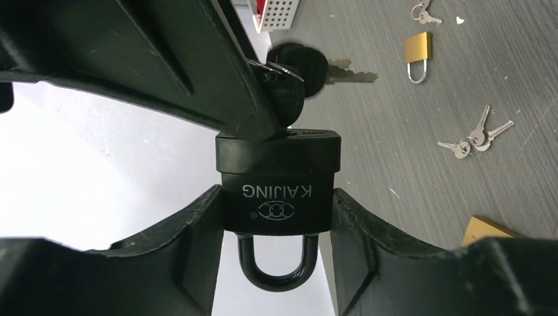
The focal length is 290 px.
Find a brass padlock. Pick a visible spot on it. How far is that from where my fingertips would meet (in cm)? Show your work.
Where the fingertips would meet: pixel (274, 193), depth ≈ 14.9 cm
Brass padlock: pixel (417, 45), depth ≈ 34.7 cm
Ahead = object depth - fingertip depth = 34.7 - 14.9 = 19.8 cm
Right of the fingertips ≈ 17.3 cm
Down from the fingertips ≈ -15.8 cm
Straight-line distance = √(ahead² + right² + down²) = √(19.8² + 17.3² + (-15.8)²) = 30.7 cm
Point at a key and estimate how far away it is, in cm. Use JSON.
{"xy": [506, 126], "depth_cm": 27.2}
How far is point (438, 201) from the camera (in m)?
0.36
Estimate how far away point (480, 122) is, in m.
0.29
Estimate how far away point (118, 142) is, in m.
0.69
